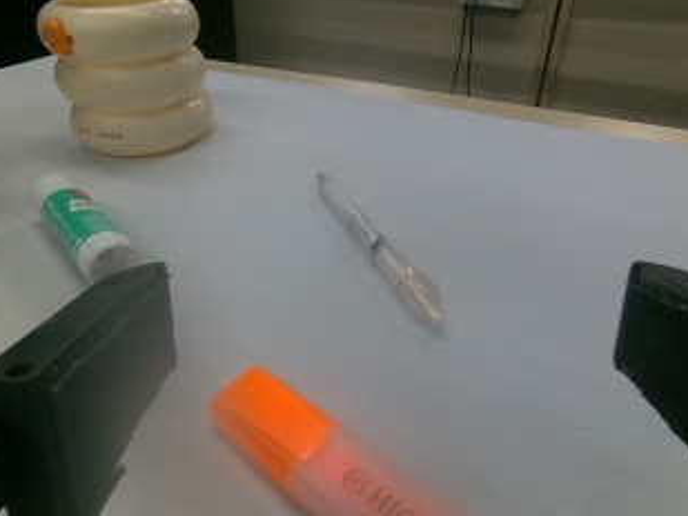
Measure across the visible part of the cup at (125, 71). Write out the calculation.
Actual span ≈ 9.8 cm
Endpoints: (55, 84), (202, 58)
Span in the image = √((202 - 55)² + (84 - 58)²) = 149 px
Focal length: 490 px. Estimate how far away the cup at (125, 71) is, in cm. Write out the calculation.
Depth = focal length · actual span / span in the image = 490 · 9.8 / 149 = 32.2 cm
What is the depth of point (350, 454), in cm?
14.2
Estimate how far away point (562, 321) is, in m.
0.207
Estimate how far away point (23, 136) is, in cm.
38.2
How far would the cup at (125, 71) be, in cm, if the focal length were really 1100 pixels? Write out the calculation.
Depth = focal length · actual span / span in the image = 1100 · 9.8 / 149 = 72.3 cm
